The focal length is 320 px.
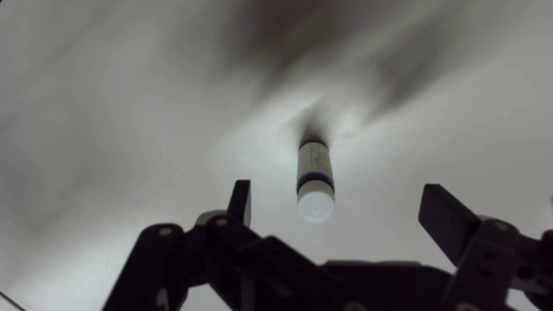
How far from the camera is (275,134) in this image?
0.245m

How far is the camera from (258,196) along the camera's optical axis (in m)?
0.269

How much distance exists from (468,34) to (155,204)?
27.2 cm

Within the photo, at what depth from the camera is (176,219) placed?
28.6 centimetres

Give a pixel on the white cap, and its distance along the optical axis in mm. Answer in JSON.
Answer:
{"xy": [316, 208], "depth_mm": 180}

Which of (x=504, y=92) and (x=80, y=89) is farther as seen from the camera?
(x=80, y=89)

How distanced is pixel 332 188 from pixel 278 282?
116 millimetres

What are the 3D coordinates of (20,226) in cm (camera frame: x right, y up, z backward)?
(-24.7, -6.6, -30.4)

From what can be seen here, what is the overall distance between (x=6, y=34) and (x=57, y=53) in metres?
0.038

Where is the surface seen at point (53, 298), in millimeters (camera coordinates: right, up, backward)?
(-243, -153, -343)

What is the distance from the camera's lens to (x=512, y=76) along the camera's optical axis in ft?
0.701

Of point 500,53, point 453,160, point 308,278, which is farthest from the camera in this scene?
point 453,160

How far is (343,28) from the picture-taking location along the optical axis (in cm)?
21.1

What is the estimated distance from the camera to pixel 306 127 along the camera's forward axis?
0.790 ft

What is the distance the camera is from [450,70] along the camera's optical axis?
0.707 feet

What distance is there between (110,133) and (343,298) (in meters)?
0.244

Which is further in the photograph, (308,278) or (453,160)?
(453,160)

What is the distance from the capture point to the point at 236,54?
0.223m
